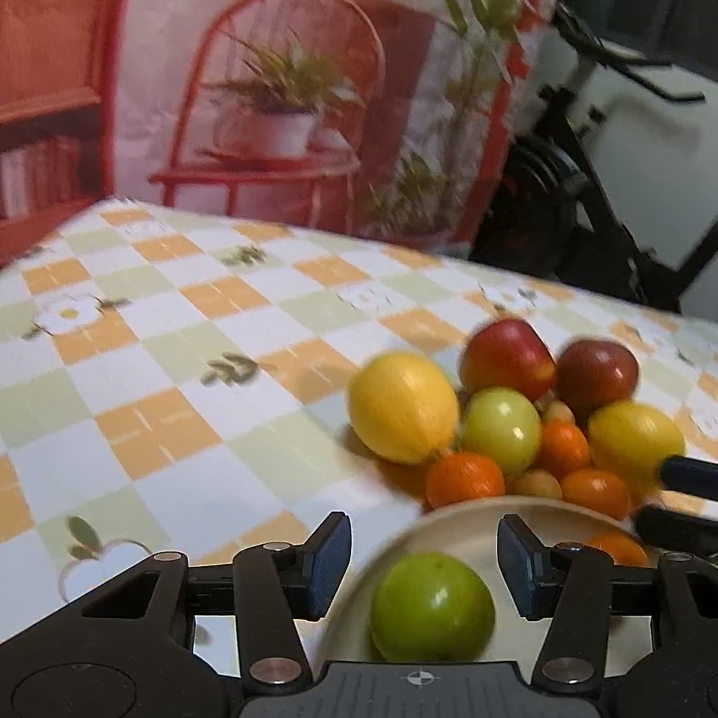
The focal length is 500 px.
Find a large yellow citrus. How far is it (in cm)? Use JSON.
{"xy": [403, 409], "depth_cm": 23.5}
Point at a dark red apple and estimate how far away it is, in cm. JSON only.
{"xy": [506, 352], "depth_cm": 28.4}
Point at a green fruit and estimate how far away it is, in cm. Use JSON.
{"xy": [432, 607], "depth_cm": 15.0}
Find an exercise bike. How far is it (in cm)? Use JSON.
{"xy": [529, 233], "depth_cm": 137.3}
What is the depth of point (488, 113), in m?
1.099
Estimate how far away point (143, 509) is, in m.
0.199
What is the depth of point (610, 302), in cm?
55.4
